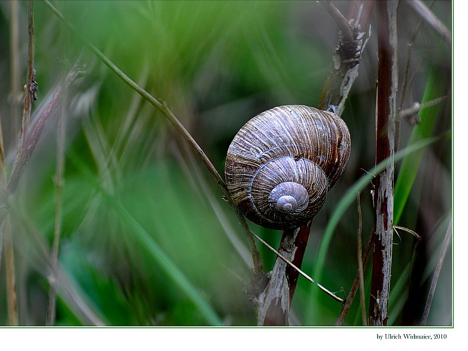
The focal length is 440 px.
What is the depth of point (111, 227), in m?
0.140
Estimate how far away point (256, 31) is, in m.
0.136
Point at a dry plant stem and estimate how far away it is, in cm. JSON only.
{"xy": [382, 155], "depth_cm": 13.5}
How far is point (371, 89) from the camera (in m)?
0.135
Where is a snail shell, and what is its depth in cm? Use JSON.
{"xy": [286, 163], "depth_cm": 12.0}
